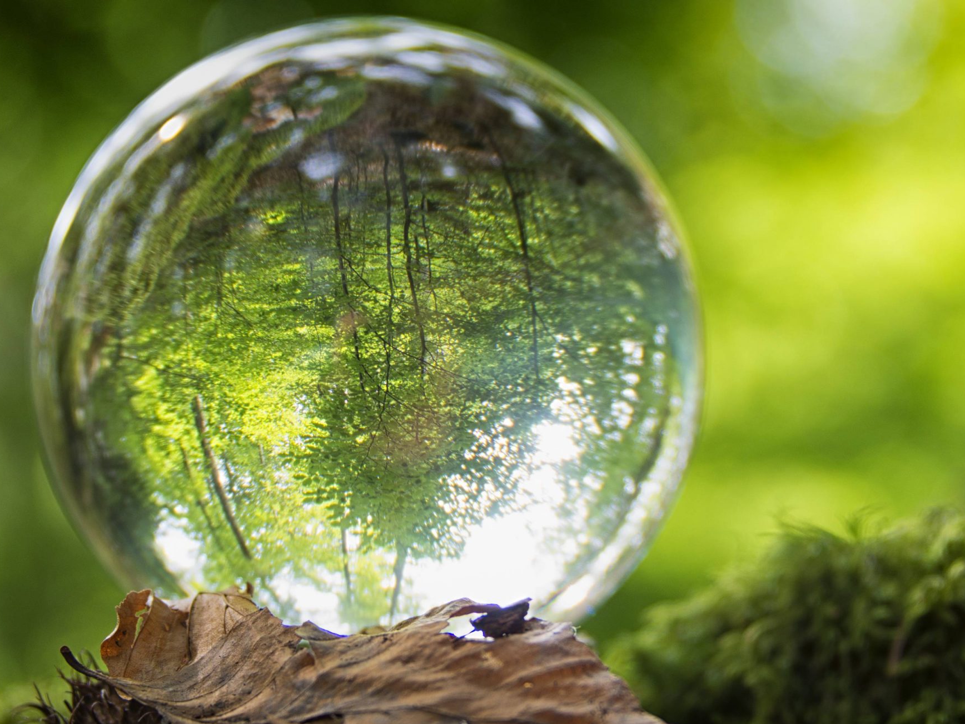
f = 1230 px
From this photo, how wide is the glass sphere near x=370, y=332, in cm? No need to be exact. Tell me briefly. Edge to edge, the glass sphere near x=370, y=332 spans 8 cm.
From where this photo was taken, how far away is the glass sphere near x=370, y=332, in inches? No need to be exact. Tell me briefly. The distance between the lens and the glass sphere near x=370, y=332 is 6 in.
